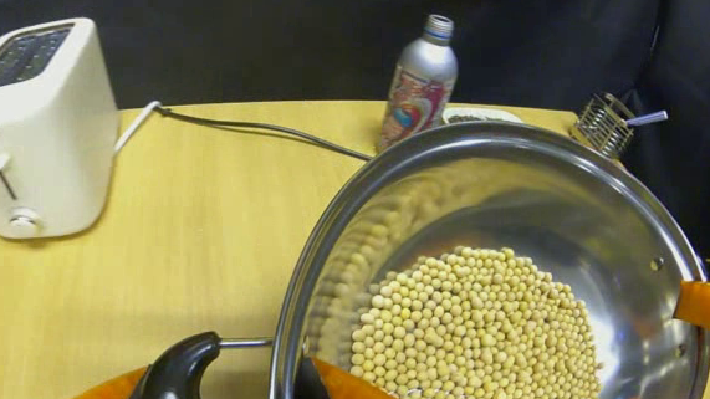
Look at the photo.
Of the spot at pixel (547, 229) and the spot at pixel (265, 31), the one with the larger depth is the spot at pixel (265, 31).
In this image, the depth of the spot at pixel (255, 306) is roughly 291 mm.
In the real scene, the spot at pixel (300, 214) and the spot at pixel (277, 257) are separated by 59 mm, point to point.
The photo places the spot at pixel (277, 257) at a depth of 330 mm.
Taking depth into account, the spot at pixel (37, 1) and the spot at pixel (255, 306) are 492 mm apart.
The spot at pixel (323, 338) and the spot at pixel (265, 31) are 480 mm apart.
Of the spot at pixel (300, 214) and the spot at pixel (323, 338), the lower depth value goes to the spot at pixel (323, 338).
